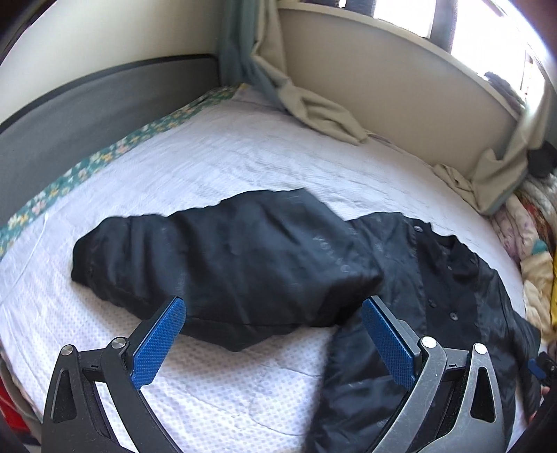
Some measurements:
**Give me the range from the camera to the spot at pixel (414, 271). In cm, please.**
29.7 cm from the camera.

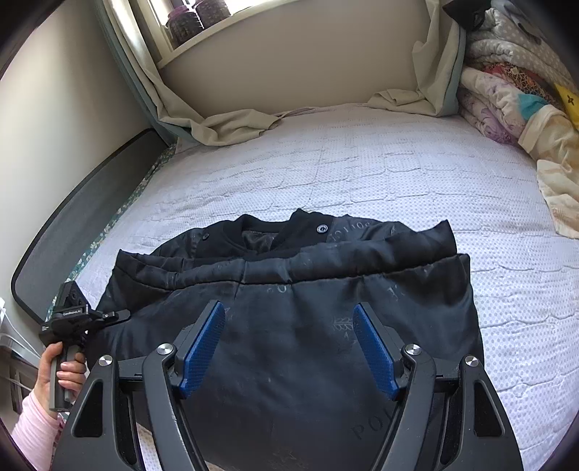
**Give me the range from the camera to the spot at pixel (287, 79). In cm, please.**
70.9 cm from the camera.

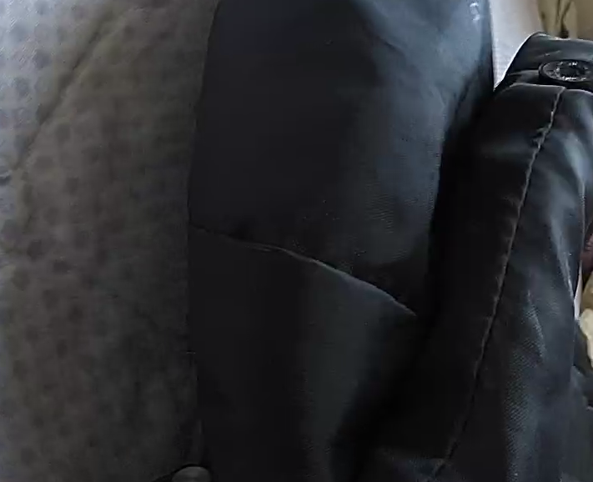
**Give me the range from the camera to the spot at pixel (347, 138). In cm, please.**
7.2 cm from the camera.

